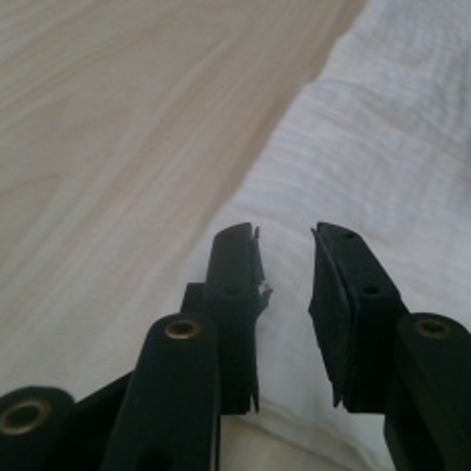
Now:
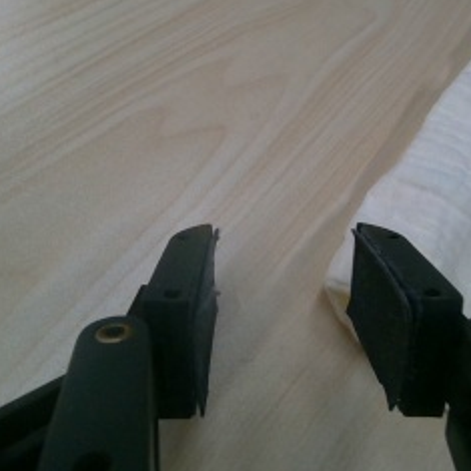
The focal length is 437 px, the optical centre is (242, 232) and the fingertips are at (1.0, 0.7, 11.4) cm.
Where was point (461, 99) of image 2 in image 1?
[306, 111]
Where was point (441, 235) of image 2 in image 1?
[276, 262]
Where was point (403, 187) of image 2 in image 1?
[241, 213]
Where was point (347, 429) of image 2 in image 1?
out of view
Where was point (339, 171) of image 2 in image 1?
[185, 203]
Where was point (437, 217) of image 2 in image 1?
[273, 243]
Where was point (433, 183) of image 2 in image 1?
[269, 206]
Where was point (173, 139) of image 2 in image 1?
out of view
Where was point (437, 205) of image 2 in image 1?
[273, 230]
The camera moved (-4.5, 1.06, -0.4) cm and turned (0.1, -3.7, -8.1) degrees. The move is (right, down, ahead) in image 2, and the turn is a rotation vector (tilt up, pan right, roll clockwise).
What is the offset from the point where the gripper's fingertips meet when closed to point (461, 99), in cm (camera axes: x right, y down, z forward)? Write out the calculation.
In image 1: (306, 111)
Lens distortion: small
Without the rotation = (306, 111) rotated by (-0.1, 3.7, 8.1) degrees = (352, 123)
Shift in x = 352 - 461 = -109 px
Pixels from centre = 352 - 242 = 110 px
Depth = (focal length * move right - pixels from centre * move ahead) / shift = (437 * (-4.5) - 110 * (-0.4)) / (-109) = (-1966.5 - (-44)) / (-109) = -1922.5 / (-109) = 17.6 cm
Right of the camera ~ 8.9 cm
Down from the camera ~ -5.5 cm
Offset = (right, down, depth) - fingertips = (8.9, -5.5, 17.6) - (1.0, 0.7, 11.4) = (7.9, -6.2, 6.2) cm
Is that point where the fingertips would close? no
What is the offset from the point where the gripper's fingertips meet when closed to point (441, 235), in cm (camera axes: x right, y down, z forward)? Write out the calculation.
In image 1: (276, 262)
Lens distortion: small
Without the rotation = (276, 262) rotated by (-0.1, 3.7, 8.1) degrees = (300, 269)
Shift in x = 300 - 441 = -141 px
Pixels from centre = 300 - 242 = 58 px
Depth = (focal length * move right - pixels from centre * move ahead) / shift = (437 * (-4.5) - 58 * (-0.4)) / (-141) = (-1966.5 - (-23.2)) / (-141) = -1943.3 / (-141) = 13.8 cm
Right of the camera = (x - centre x) * depth / focal length = (441 - 242) * 13.8 / 437 = 6.3 cm
Down from the camera = (y - centre y) * depth / focal length = (235 - 232) * 13.8 / 437 = 0.1 cm
Offset = (right, down, depth) - fingertips = (6.3, 0.1, 13.8) - (1.0, 0.7, 11.4) = (5.3, -0.6, 2.4) cm
Is that point where the fingertips would close? no
